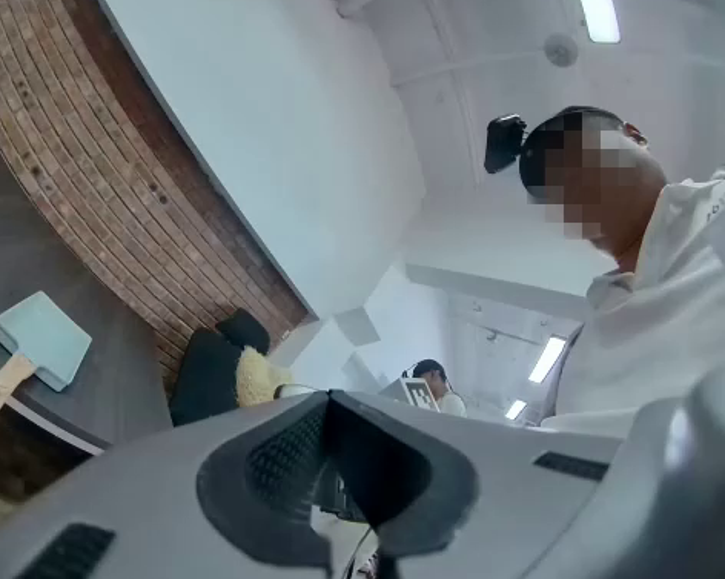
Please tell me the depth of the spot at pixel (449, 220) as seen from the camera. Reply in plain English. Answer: From the viewpoint of this photo, the spot at pixel (449, 220) is 1.95 m away.
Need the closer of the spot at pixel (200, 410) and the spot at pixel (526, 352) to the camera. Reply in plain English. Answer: The spot at pixel (200, 410) and the spot at pixel (526, 352) differ in depth, and the closer of them is the spot at pixel (200, 410).
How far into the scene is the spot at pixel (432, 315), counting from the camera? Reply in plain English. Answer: The depth of the spot at pixel (432, 315) is 2.94 m.
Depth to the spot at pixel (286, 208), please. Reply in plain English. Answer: The image puts the spot at pixel (286, 208) at a depth of 1.10 m.
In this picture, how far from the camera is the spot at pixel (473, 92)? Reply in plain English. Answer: Relative to the camera, the spot at pixel (473, 92) sits at a depth of 1.39 m.
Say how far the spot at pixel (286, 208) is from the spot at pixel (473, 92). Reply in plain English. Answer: The spot at pixel (286, 208) and the spot at pixel (473, 92) are 1.68 m apart.
